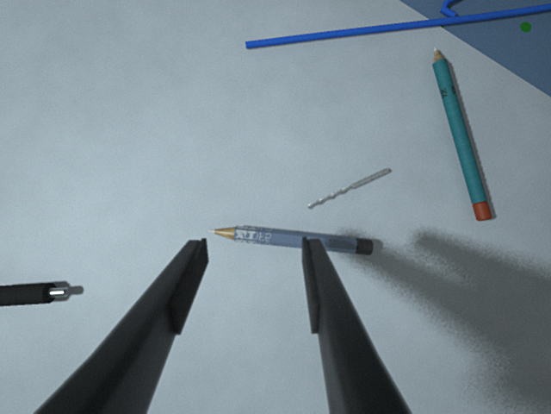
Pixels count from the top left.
dist the plug at column 30, row 294 to the spot at pixel column 55, row 211 ... 5.2 cm.
the pen at column 461, row 138 distance from lens ... 19.7 cm.
the plug at column 30, row 294 z distance from camera ... 18.6 cm.
camera-to-spot at pixel column 238, row 162 distance ... 20.5 cm.
